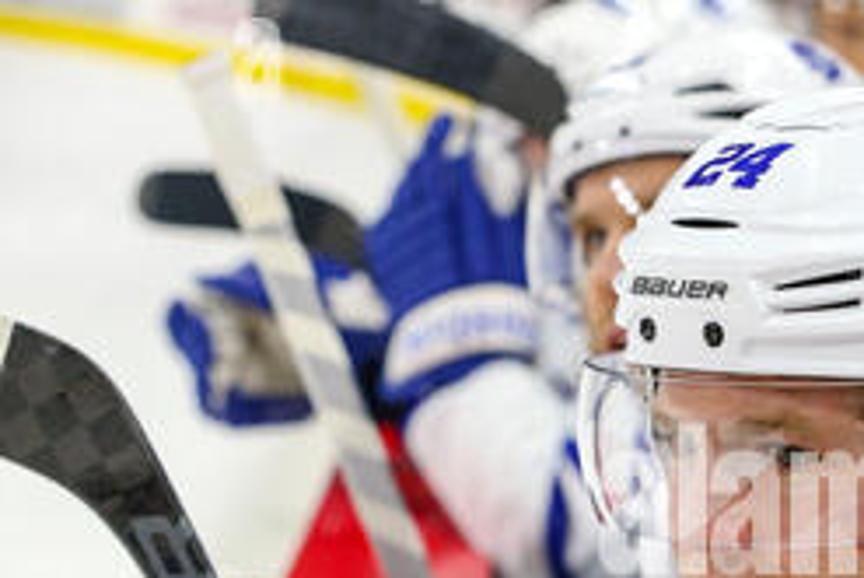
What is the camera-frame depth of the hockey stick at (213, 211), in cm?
432.8
